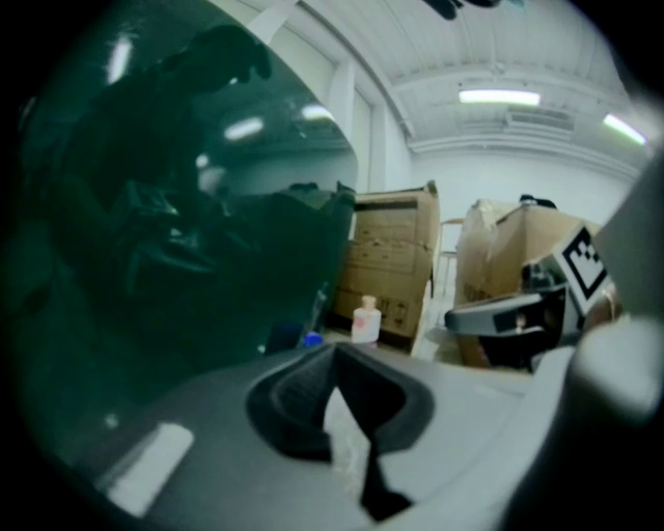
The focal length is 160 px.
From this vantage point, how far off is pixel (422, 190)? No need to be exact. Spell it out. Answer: Thirty-nine centimetres.
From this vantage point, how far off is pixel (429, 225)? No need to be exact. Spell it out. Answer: Thirty-eight centimetres.
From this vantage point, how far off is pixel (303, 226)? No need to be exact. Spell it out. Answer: Twenty centimetres.
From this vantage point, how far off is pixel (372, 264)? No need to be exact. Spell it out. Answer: Forty-nine centimetres.
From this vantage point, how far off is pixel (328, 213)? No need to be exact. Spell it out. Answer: Twenty-four centimetres.
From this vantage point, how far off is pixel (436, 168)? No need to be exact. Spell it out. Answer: Two hundred twenty-seven centimetres.
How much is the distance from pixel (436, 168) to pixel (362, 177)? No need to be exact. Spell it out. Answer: One hundred eighty-five centimetres.
